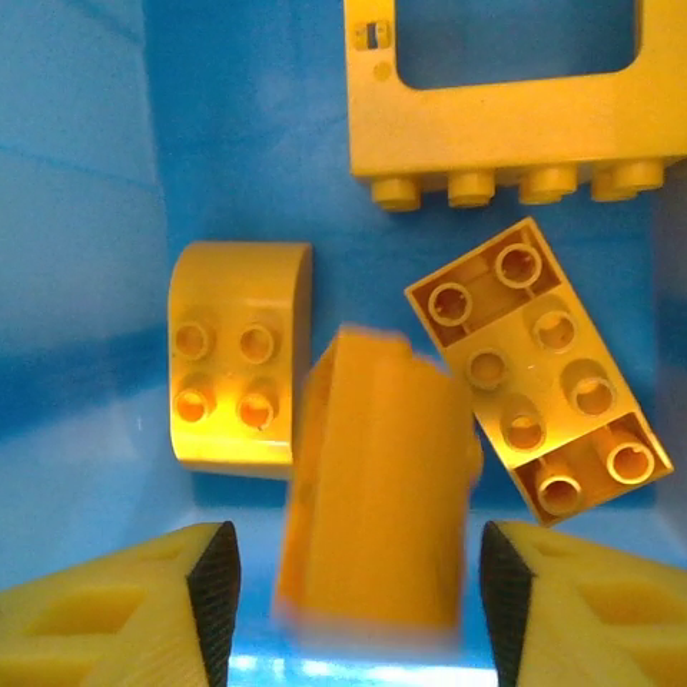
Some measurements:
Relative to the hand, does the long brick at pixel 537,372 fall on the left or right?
right
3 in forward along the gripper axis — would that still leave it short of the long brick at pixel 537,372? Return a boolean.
false
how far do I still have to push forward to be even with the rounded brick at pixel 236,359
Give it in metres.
0.048 m
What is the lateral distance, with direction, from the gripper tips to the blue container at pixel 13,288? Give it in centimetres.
left 6.6 cm
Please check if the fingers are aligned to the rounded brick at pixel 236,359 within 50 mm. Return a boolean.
true
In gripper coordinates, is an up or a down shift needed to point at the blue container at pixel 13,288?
up
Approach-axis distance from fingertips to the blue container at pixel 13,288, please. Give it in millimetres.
30 mm
